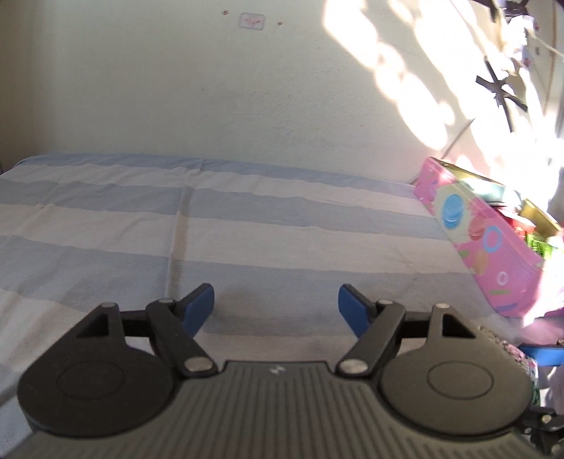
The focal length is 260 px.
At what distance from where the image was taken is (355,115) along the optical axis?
14.82 inches

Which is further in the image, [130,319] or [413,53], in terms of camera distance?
[413,53]

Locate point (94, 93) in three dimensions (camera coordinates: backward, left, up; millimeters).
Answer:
(-297, 285, 210)

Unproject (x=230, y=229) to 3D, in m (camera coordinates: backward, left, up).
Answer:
(-0.236, 0.042, -0.002)

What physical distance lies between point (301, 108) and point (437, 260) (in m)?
0.280

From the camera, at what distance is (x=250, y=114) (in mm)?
362

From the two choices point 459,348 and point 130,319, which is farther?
point 130,319

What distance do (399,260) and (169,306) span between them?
21.2cm

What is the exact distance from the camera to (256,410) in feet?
0.151

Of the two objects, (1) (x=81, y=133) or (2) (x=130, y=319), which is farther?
(1) (x=81, y=133)

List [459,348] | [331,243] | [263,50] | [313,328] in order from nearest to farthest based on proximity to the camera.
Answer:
1. [459,348]
2. [313,328]
3. [331,243]
4. [263,50]

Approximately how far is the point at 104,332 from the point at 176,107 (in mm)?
352

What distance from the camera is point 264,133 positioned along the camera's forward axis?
382 mm

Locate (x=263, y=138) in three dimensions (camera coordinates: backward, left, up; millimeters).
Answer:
(-386, 20, 135)

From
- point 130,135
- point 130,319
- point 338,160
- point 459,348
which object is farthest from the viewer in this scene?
point 338,160

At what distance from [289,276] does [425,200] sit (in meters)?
0.299

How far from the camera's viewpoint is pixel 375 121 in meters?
0.385

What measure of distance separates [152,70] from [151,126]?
8.9 centimetres

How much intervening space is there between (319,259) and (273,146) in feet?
0.775

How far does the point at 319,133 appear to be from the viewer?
391 millimetres

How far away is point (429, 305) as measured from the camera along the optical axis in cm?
18.6

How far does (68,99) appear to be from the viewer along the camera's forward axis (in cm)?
28.9

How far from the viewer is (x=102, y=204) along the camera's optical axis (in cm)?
23.4
